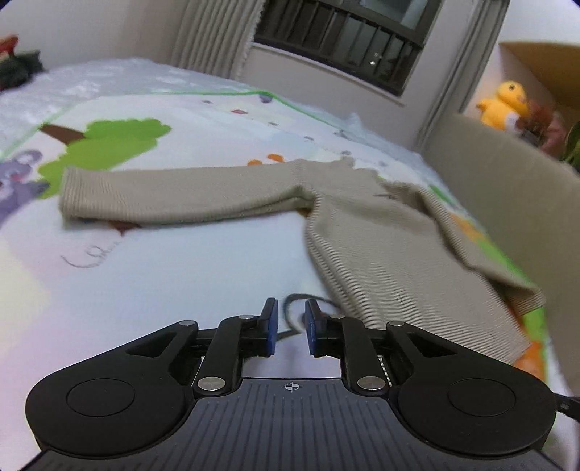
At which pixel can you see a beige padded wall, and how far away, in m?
[507,188], 0.628 m

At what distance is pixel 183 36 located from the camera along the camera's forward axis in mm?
1588

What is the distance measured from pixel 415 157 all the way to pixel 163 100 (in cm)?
106.2

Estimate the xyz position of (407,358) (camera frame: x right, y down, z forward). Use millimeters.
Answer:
(34, 35, 68)

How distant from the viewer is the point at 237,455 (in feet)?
0.126

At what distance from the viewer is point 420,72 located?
1648mm

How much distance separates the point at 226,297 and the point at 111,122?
39.5 centimetres

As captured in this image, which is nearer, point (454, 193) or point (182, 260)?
point (182, 260)

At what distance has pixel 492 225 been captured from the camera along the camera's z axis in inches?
25.69

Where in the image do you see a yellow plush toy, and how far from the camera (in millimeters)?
(505, 105), 855 millimeters

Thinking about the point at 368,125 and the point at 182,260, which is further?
the point at 368,125

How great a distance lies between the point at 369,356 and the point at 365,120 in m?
2.193

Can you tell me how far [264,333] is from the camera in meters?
0.095

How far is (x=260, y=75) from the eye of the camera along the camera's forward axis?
6.131 feet

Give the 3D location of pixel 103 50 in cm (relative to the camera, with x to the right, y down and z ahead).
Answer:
(-114.2, -114.7, 103.1)

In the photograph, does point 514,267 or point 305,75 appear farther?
point 305,75

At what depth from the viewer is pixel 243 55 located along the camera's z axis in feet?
5.623

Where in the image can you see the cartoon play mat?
[181, 282]

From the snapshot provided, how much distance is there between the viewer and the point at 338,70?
178.9 cm

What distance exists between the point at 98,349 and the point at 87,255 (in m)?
0.086
